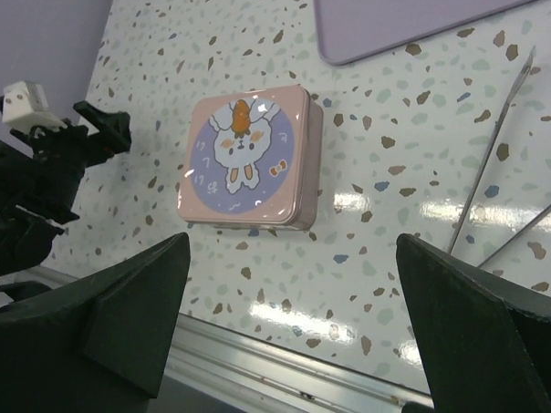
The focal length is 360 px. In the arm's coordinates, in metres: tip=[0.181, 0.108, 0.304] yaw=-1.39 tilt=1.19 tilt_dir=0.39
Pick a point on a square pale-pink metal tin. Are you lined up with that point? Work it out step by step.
Square pale-pink metal tin: at (253, 161)
Going straight down, the gripper lands at: (414, 276)
Gap right in the image ≈ -0.175 m
Gap up in the image ≈ 0.144 m
Image right, in the arm's axes = (cos(yaw), sin(yaw)) = (cos(-1.39), sin(-1.39)) = (0.180, -0.984)
Image up, in the arm's axes = (-sin(yaw), cos(yaw)) = (0.984, 0.180)
Move = gap right × image right + gap up × image up = -0.175 × (0.180, -0.984) + 0.144 × (0.984, 0.180) = (0.110, 0.198) m
Goal = tip + move = (0.181, 0.108) + (0.110, 0.198) = (0.291, 0.306) m
Distance to move = √(0.110² + 0.198²) = 0.227 m
Lined up (within 0.02 m)? 0.227 ≥ 0.02, so no
